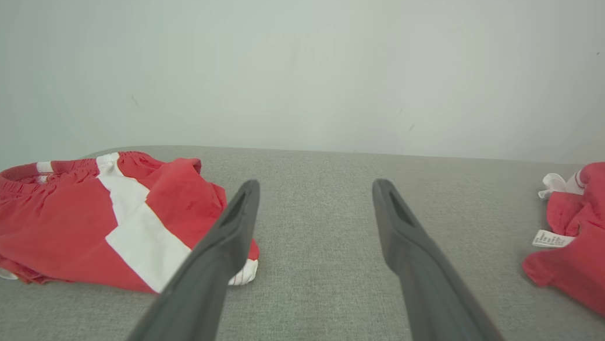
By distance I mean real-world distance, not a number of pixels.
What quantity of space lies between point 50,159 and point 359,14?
2.351 feet

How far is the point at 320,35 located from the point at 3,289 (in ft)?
1.750

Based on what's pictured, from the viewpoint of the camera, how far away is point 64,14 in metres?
0.494

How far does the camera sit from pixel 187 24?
1.668 ft

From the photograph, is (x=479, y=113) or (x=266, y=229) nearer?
(x=266, y=229)

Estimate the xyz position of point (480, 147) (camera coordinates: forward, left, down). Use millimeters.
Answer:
(637, -415, -52)

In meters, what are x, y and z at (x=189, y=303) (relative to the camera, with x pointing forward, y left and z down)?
(0.063, 0.024, 0.029)

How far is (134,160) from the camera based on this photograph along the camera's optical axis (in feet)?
1.074

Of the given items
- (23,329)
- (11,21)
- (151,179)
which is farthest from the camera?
(11,21)

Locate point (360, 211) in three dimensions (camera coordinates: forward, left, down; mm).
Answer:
(300, -62, 44)

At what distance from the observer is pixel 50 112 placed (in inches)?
22.56

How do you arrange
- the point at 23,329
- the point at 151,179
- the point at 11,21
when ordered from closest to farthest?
the point at 23,329, the point at 151,179, the point at 11,21

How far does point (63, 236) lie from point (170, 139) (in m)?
0.401

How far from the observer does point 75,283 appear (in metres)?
0.220

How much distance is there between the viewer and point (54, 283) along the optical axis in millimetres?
220

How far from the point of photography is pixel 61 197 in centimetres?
27.2

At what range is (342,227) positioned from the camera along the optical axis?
27.8 centimetres

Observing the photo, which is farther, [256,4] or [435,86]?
[435,86]

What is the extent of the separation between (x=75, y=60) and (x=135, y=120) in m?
0.148

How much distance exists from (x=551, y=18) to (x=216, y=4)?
64.9 cm

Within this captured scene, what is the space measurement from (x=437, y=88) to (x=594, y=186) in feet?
1.130

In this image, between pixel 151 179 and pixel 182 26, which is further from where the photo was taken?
pixel 182 26

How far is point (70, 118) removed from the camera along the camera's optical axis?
580 mm
